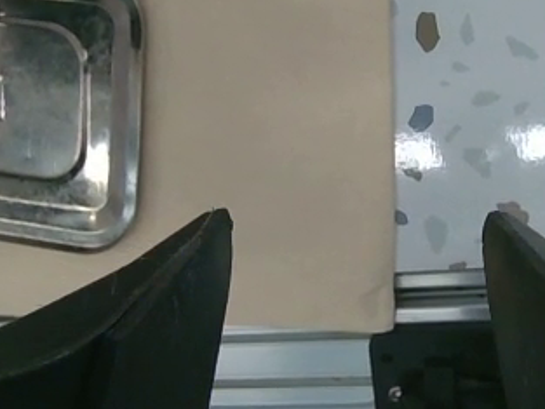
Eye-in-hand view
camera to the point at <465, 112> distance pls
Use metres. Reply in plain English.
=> Along the camera's viewing axis, the point at <465, 112> is 0.350 metres out.
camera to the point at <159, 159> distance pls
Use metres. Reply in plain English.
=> Along the camera's viewing axis, the point at <159, 159> is 0.397 metres out.
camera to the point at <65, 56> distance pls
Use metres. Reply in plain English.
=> Along the camera's viewing axis, the point at <65, 56> is 0.392 metres out.
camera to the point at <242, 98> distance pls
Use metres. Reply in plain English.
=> Along the camera's viewing axis, the point at <242, 98> is 0.374 metres out.
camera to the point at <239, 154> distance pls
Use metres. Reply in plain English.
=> Along the camera's viewing axis, the point at <239, 154> is 0.384 metres out.
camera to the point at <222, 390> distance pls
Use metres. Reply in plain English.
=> Along the camera's viewing axis, the point at <222, 390> is 0.434 metres out.
